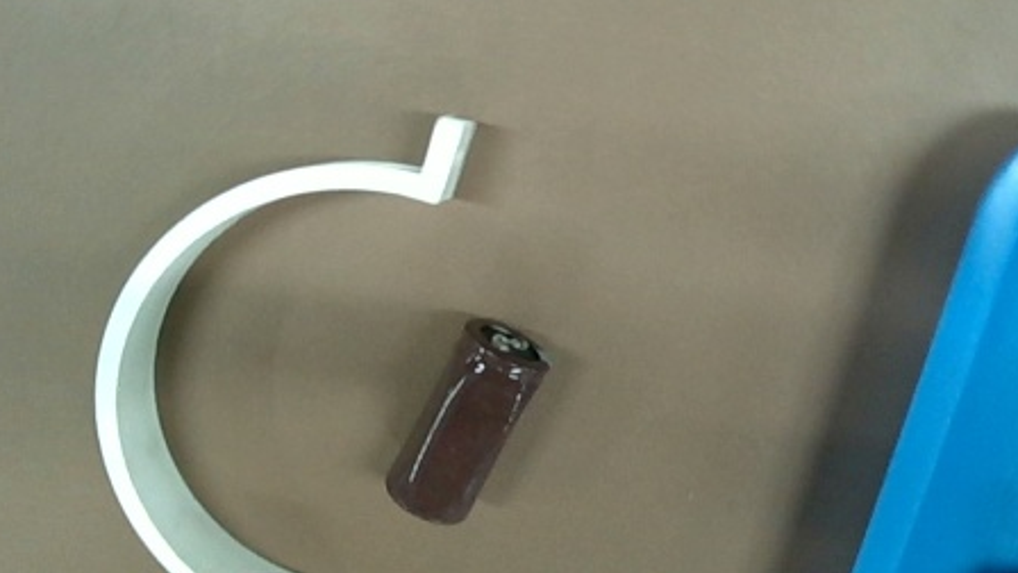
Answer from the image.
Q1. how far between the brown cylindrical electrolytic capacitor at (494, 374) and the white curved bracket at (201, 555)
Answer in cm. No need to be exact. Number only.
A1. 12

Q2. Looking at this photo, what's the depth of the white curved bracket? Answer in cm. No need to be exact. Number only.
A2. 29

Q3. Does a 5 centimeters opening suffice to grasp the brown cylindrical electrolytic capacitor across its width? Answer yes or no.
A3. yes

Q4. how long is the thing, the brown cylindrical electrolytic capacitor
Answer in cm. No need to be exact. Number only.
A4. 7

